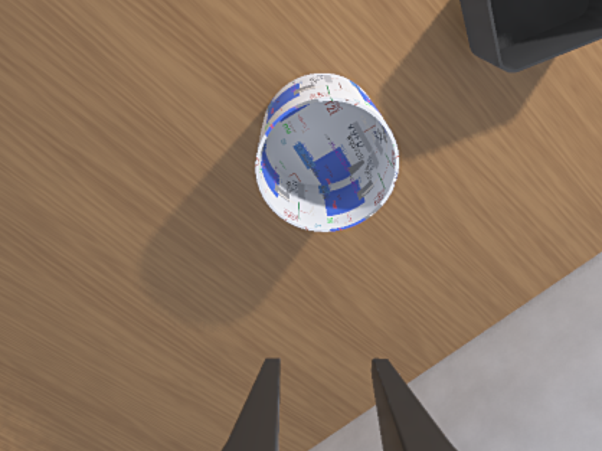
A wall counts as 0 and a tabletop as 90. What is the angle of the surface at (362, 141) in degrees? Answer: 90
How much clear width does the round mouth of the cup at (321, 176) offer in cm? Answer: 9.0
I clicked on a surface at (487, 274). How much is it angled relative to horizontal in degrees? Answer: 0
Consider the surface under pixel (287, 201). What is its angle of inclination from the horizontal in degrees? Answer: 89
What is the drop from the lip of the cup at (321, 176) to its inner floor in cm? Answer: 7.3
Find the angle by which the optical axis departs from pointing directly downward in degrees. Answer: 29
